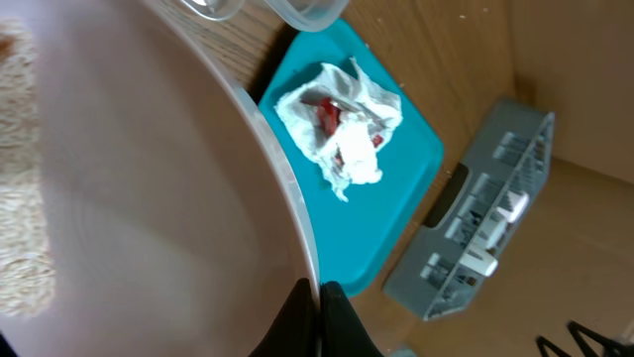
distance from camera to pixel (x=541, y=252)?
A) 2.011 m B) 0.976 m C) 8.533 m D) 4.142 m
B
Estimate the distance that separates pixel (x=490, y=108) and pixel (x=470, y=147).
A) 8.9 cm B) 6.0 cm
A
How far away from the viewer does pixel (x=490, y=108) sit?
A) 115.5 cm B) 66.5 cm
B
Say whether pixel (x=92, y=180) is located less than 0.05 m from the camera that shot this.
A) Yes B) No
B
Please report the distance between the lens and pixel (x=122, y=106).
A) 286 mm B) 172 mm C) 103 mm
C
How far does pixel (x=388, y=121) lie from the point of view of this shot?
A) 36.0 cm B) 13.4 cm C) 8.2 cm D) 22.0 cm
A
